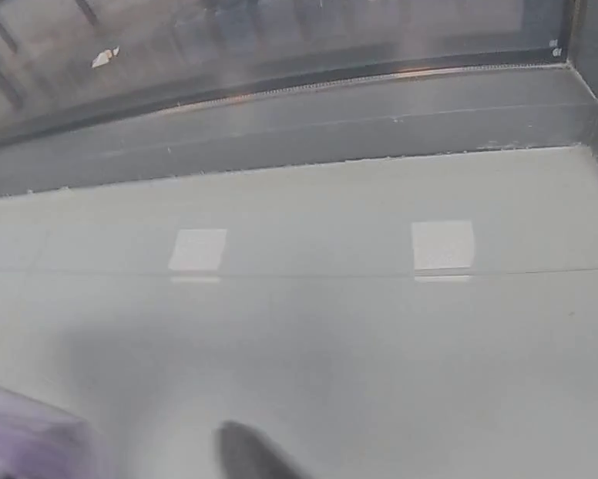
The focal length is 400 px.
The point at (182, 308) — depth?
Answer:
0.363 m
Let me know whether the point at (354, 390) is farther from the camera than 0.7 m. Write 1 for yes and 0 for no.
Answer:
0
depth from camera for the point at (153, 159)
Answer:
0.460 m
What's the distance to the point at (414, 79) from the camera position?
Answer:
0.416 m
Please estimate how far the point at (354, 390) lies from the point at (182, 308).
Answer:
0.171 m
